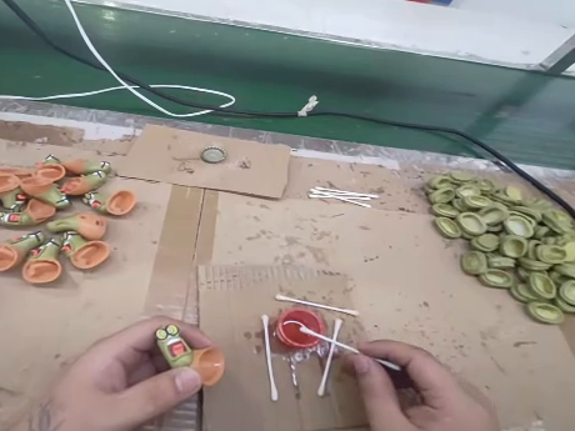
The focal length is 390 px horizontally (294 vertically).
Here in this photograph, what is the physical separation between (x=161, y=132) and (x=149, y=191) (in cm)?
11.4

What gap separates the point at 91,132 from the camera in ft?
1.466

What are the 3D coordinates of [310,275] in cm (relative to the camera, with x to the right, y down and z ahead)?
(2.0, 7.5, 41.2)

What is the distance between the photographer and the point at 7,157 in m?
0.389

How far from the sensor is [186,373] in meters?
0.251

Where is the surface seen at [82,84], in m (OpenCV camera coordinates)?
(-0.287, -0.242, 0.484)

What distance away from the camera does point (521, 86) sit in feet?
2.876

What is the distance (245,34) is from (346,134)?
376mm

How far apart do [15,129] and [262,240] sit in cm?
34.5

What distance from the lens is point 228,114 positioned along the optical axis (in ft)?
1.793

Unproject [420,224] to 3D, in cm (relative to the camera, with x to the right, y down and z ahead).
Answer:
(15.2, 1.0, 49.6)

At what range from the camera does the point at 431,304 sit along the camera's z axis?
0.436 m

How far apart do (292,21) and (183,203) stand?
665mm

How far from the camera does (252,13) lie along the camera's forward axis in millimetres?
759

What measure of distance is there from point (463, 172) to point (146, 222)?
43.8cm

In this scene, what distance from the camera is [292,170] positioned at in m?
0.495

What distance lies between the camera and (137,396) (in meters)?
0.239
